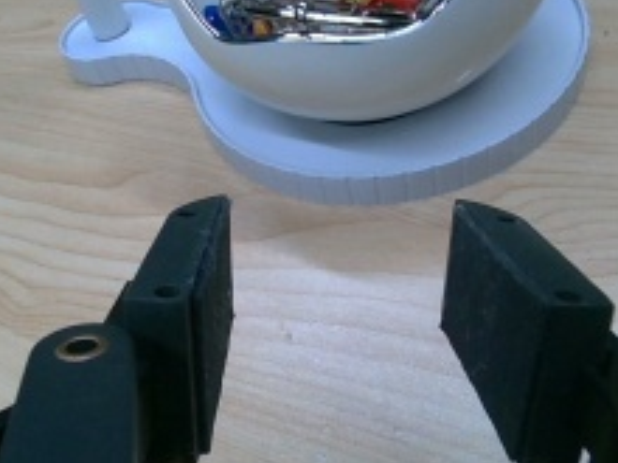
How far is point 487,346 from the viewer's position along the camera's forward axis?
9.2 cm

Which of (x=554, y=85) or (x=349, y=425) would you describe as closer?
(x=349, y=425)

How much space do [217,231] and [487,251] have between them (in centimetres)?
4.1

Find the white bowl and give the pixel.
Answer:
(372,18)

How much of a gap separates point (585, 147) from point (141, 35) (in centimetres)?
21.5

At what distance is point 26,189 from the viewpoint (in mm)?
273

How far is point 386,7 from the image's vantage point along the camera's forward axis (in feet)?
0.771

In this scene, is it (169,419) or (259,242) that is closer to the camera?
(169,419)

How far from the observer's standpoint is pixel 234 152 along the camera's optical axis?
9.55 inches

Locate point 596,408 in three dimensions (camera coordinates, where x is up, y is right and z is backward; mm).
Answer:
(-22, 35, -76)

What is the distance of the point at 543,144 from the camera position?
0.749ft

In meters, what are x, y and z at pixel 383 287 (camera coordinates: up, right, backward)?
(-0.019, 0.025, -0.205)

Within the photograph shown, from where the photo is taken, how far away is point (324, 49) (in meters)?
0.177

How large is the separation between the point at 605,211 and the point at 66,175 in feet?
0.725

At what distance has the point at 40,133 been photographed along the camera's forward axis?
0.297 meters

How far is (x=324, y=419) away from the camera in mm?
182

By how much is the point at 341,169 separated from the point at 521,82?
76 mm

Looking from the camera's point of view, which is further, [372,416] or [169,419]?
[372,416]
